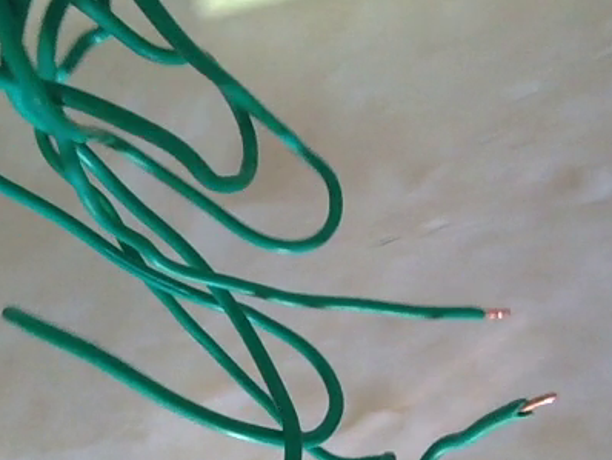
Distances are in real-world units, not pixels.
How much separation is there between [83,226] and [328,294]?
7.4cm

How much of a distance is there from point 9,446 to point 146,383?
0.041m

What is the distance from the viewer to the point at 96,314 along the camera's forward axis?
0.168 metres

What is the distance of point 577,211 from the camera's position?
0.207 metres

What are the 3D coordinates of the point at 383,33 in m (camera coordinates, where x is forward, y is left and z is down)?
(0.197, -0.024, -0.061)

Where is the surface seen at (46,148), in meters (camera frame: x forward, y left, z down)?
(0.166, 0.071, -0.022)

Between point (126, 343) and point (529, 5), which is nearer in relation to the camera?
point (126, 343)

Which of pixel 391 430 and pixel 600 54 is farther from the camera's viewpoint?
pixel 600 54

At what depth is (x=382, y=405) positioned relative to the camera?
7.30 inches

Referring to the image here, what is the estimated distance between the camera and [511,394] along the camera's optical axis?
19.6 cm

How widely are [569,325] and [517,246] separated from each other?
32 millimetres

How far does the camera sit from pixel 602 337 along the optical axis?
20.5 centimetres

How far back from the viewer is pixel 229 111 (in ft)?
0.600

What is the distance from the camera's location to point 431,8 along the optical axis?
20.1 cm

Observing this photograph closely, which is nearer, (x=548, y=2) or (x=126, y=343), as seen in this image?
(x=126, y=343)

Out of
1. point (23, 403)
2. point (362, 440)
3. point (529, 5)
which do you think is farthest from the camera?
point (529, 5)

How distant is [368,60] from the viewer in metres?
0.194

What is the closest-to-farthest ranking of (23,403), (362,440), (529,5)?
(23,403) → (362,440) → (529,5)

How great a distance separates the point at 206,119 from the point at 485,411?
0.127m

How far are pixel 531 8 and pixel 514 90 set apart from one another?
2.8 centimetres

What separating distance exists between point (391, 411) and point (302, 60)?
0.111 meters

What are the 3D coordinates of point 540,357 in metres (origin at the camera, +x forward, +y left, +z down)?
(0.199, -0.077, 0.042)

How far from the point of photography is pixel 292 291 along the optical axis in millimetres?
182
